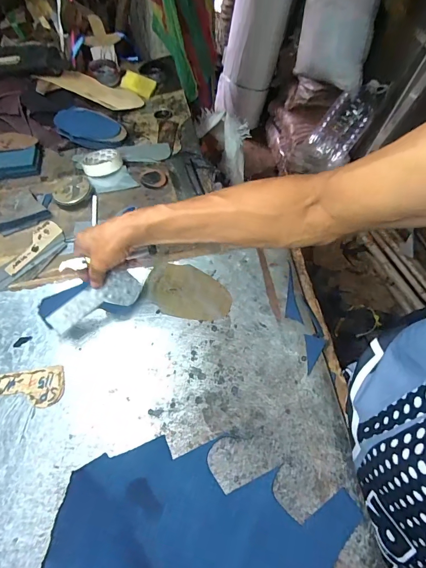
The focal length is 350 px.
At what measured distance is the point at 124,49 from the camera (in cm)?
95.5

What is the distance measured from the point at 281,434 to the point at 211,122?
3.011 ft

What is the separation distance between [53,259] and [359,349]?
127.1 centimetres

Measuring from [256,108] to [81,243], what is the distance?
5.911 ft

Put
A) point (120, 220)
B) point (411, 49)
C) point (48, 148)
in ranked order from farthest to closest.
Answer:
point (411, 49)
point (48, 148)
point (120, 220)

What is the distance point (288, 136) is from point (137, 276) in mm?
1578

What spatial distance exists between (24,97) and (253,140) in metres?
1.48

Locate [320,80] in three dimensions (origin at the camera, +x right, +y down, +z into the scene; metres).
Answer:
(0.518, -0.980, 1.661)

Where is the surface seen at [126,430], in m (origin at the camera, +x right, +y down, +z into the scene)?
(-0.116, 0.196, 0.462)

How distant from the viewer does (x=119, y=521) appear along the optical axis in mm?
408

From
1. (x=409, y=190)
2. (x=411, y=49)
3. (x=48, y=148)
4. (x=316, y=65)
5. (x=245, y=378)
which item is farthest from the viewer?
(x=316, y=65)

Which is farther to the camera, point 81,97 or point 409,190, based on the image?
point 81,97

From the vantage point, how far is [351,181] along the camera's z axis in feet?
1.02

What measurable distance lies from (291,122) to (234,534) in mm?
1888

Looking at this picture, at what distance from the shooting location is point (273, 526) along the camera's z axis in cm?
41.4

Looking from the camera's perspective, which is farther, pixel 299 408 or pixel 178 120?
pixel 178 120

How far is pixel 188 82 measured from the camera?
946mm

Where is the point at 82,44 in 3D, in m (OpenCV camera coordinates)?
(-0.347, -0.636, 0.916)

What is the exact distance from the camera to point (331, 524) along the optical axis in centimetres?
40.6

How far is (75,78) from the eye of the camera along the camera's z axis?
2.824 feet

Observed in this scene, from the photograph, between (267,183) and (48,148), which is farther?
(48,148)

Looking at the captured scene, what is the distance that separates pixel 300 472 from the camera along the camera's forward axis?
1.412 ft

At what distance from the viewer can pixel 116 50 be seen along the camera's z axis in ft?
3.11
